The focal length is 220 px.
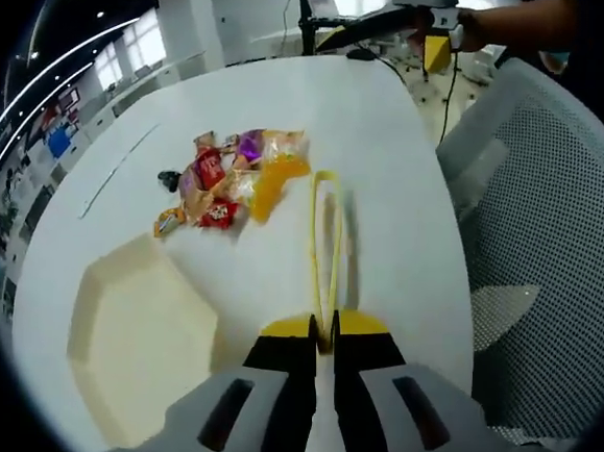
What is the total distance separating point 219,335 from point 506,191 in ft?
0.964

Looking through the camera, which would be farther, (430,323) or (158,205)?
(158,205)

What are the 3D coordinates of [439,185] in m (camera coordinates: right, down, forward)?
(0.146, -0.042, 0.199)

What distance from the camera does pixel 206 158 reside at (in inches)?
9.95

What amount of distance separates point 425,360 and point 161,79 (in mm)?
3328

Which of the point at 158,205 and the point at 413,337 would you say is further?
the point at 158,205

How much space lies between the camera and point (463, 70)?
2.286 m

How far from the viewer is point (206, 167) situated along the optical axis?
241mm

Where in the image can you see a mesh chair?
[565, 254]

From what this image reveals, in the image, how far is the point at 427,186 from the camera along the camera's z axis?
0.653ft

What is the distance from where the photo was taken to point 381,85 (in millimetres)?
373

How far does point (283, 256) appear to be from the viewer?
0.176 meters

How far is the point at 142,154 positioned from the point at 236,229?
328mm

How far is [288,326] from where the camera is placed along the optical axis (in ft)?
0.317

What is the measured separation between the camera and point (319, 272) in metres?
0.165

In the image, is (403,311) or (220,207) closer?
(403,311)

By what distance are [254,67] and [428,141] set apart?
0.645 m

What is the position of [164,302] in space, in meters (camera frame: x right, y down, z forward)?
(-0.121, 0.067, 0.156)
